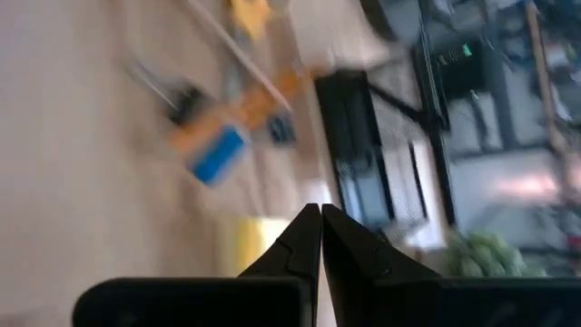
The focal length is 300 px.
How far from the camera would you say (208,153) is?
0.768ft

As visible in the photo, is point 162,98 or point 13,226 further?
point 162,98

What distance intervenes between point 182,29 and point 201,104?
62 mm

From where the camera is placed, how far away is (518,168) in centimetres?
254.7

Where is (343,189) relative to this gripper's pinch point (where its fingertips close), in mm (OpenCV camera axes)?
(45, 10, 237)

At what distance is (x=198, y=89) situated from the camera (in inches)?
9.38

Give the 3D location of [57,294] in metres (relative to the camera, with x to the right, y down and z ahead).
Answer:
(-0.133, 0.073, 0.163)

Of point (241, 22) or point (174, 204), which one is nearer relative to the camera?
point (174, 204)

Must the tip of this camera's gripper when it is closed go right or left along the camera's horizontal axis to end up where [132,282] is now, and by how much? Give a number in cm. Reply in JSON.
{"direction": "left", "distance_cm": 3.0}

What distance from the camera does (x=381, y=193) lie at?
15.85 inches

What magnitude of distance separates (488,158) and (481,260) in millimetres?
2731

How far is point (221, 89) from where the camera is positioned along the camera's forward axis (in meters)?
0.25

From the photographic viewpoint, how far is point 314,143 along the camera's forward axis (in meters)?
0.33

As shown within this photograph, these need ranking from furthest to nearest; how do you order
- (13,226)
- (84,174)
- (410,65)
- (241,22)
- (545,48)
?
(545,48) → (410,65) → (241,22) → (84,174) → (13,226)

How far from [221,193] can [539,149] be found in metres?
3.10

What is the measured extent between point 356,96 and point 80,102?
267 millimetres

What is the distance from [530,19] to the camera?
2297mm

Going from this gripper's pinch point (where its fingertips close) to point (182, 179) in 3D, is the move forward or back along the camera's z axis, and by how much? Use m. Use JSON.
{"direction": "forward", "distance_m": 0.111}

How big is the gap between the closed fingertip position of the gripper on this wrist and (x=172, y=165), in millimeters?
148

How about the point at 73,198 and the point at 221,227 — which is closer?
the point at 73,198

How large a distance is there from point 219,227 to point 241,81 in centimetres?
13.1

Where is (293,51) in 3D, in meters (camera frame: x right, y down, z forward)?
(-0.003, -0.124, 0.323)

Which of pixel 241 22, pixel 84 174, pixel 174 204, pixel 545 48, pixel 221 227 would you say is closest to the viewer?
pixel 84 174

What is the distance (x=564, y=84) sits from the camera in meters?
2.35

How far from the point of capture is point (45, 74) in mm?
172

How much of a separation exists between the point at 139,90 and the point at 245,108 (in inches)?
3.51

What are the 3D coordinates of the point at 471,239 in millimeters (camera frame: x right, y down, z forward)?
(236, 100, 396)
